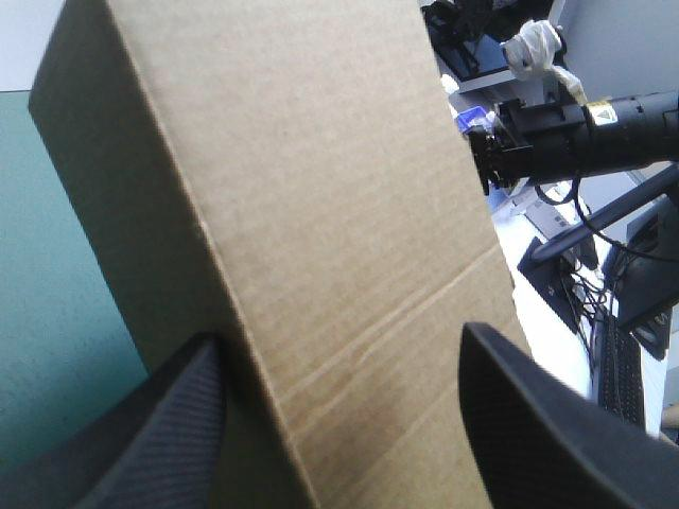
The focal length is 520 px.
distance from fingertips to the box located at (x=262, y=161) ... 5.1 centimeters.
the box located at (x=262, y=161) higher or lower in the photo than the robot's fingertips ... Higher.
